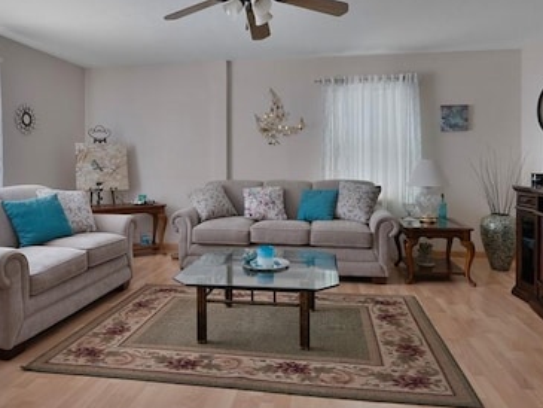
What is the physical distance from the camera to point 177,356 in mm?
2440

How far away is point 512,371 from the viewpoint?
7.58ft

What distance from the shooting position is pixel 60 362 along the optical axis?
2.35 metres

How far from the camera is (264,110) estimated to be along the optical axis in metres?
5.01

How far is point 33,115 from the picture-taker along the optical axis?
171 inches

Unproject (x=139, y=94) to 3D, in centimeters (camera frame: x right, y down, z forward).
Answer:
(-174, -144, 524)

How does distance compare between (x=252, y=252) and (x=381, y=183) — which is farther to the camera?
(x=381, y=183)

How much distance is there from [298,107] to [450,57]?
1.81m

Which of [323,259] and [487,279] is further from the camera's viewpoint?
[487,279]

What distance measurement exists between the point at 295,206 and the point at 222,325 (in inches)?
79.9

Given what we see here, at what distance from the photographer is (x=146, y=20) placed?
346 cm

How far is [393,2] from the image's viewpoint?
312cm

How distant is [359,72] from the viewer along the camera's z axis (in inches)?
189

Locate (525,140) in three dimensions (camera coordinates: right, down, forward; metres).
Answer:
(2.77, -0.71, 4.51)

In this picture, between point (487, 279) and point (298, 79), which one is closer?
point (487, 279)

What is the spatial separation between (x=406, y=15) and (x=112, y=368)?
3.42m

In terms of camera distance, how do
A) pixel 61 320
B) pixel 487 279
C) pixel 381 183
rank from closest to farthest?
pixel 61 320, pixel 487 279, pixel 381 183

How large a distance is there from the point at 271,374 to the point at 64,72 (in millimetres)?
4438

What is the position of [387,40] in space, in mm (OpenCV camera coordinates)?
(1199, -1699, 4174)

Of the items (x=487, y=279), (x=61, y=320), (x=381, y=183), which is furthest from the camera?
(x=381, y=183)

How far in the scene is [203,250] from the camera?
163 inches

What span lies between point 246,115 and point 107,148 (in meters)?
1.74

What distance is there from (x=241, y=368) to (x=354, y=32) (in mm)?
3138
